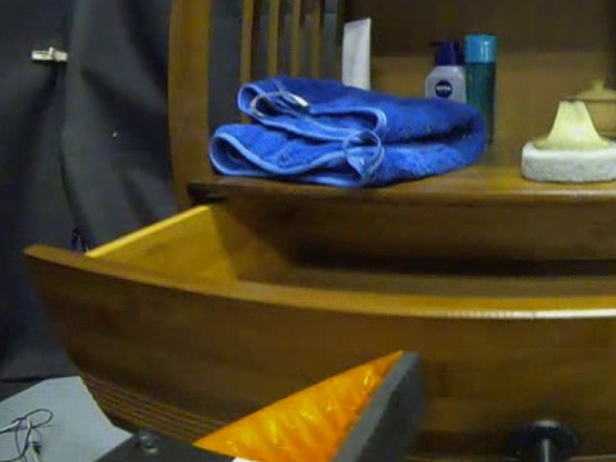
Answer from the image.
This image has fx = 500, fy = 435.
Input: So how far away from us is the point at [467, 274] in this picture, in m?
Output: Approx. 0.422 metres.
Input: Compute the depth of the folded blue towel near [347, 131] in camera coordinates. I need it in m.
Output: Approx. 0.351 metres.
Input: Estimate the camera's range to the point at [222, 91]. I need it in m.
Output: Approx. 1.038 metres.
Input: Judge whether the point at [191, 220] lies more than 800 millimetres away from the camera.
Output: No.
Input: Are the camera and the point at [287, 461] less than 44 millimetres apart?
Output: No.
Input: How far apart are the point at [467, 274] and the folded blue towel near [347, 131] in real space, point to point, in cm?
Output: Approx. 18.0 centimetres.
